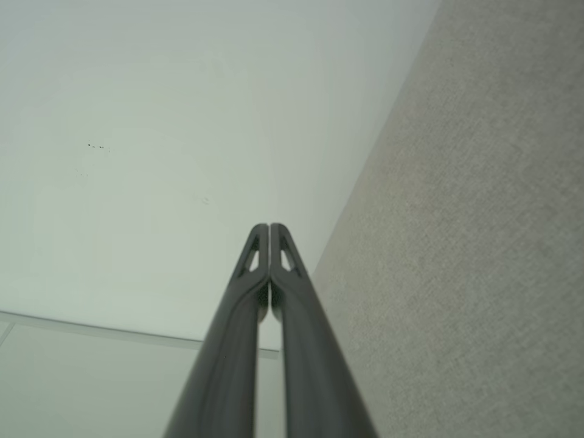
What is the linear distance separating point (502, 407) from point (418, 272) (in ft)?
0.33

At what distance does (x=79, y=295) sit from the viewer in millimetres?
796

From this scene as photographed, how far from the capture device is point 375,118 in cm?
58.1

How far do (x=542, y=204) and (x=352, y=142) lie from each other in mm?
472

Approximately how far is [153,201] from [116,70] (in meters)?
0.28

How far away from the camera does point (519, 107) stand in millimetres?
184

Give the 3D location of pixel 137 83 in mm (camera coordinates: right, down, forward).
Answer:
(-291, -256, 530)

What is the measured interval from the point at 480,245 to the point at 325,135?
17.65 inches

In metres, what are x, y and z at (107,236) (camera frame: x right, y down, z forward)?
(-0.474, 0.046, 0.723)

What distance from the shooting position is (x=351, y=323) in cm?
33.9

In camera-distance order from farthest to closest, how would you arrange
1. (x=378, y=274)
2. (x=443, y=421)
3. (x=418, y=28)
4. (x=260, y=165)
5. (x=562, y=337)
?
(x=260, y=165)
(x=418, y=28)
(x=378, y=274)
(x=443, y=421)
(x=562, y=337)

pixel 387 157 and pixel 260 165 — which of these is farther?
pixel 260 165

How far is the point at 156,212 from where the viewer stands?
2.295 ft

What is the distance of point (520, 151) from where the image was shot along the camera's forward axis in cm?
17.8

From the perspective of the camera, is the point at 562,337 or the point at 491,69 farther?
the point at 491,69

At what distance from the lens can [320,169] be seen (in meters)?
0.64

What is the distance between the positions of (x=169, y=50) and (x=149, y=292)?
0.66 meters

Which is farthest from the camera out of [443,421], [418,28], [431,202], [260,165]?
[260,165]

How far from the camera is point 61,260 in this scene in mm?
714

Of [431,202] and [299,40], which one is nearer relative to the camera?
[431,202]

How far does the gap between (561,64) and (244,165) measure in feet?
1.75

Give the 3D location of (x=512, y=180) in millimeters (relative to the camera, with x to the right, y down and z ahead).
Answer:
(127, -22, 180)

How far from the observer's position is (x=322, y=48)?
50.9cm
